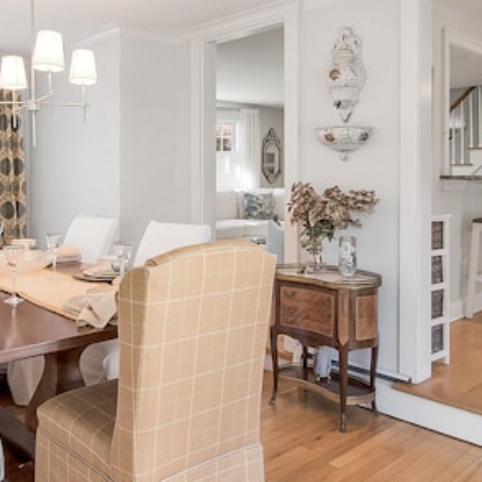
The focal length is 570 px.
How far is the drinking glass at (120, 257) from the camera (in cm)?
254.1
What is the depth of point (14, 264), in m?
2.17
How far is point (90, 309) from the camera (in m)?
1.82
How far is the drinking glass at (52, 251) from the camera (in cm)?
259.4
